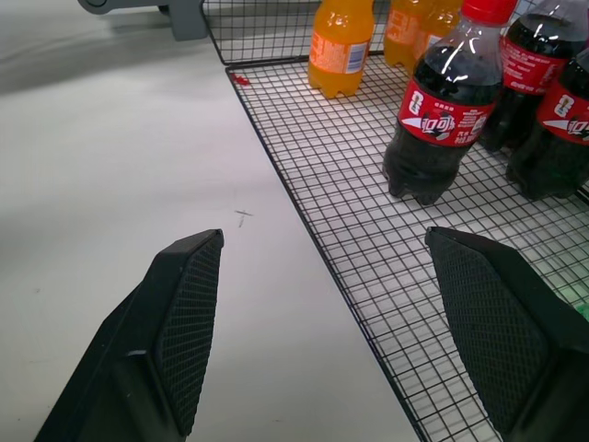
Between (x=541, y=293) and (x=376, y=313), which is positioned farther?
(x=376, y=313)

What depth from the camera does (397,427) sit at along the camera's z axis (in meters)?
0.193

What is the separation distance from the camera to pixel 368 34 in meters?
0.366

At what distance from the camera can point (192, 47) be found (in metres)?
0.456

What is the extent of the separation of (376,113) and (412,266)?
20.0 centimetres

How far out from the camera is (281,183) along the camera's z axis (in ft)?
1.027

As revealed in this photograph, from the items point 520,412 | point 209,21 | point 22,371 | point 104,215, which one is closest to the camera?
point 520,412

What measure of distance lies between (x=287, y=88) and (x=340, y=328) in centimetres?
29.1

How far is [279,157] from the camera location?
0.336 m

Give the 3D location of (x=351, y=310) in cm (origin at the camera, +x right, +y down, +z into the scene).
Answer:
(4.0, 6.1, 23.9)

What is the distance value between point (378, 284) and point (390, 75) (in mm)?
305

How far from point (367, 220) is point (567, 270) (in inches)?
6.11

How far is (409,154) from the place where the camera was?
0.283 meters

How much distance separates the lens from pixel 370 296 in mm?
248

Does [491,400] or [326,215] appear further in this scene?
[326,215]

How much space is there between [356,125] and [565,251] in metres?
0.216

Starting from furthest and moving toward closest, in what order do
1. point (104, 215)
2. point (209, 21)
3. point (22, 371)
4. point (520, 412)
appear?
point (209, 21)
point (104, 215)
point (22, 371)
point (520, 412)

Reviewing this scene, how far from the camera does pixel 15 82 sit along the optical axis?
0.372 m

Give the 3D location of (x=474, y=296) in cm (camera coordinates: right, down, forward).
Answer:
(4.0, 1.7, 7.8)

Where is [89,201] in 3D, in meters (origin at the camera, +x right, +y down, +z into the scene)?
(-0.155, -0.013, 0.278)

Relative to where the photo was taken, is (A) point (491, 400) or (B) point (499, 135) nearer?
(A) point (491, 400)

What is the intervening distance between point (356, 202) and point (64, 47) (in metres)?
0.392

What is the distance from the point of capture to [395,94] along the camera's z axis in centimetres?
42.7
